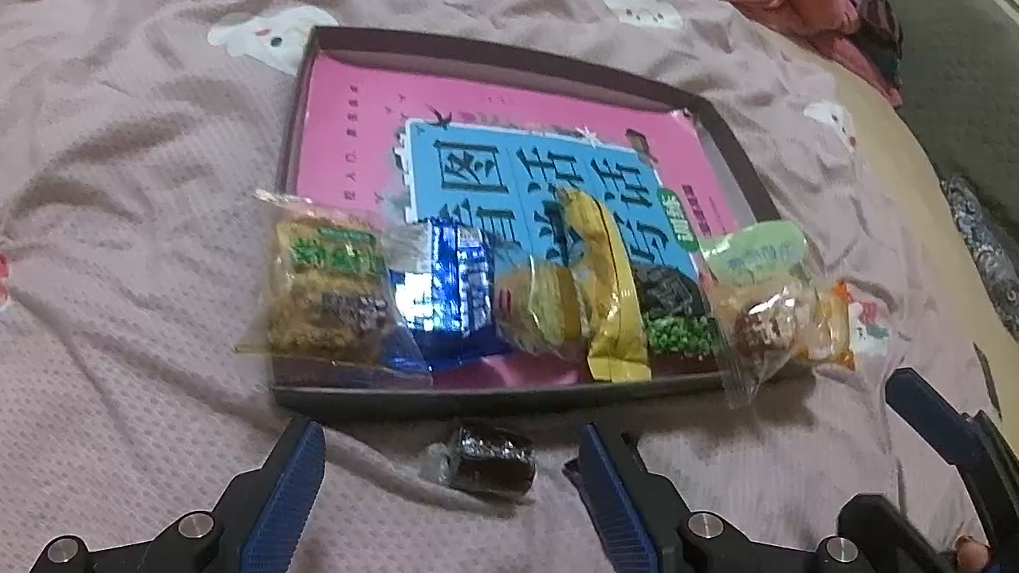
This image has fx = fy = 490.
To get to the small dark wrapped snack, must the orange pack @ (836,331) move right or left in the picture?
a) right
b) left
b

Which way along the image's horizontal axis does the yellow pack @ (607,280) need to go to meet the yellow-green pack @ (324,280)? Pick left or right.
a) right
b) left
b

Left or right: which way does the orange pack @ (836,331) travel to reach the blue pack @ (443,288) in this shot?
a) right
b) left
b

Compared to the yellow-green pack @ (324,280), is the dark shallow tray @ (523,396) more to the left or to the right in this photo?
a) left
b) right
b

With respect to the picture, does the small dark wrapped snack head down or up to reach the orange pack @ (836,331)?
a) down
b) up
b

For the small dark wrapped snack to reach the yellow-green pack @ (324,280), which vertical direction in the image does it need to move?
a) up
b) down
a

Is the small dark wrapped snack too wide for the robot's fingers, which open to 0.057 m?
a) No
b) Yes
a

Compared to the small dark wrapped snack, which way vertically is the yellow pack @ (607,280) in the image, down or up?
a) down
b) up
b

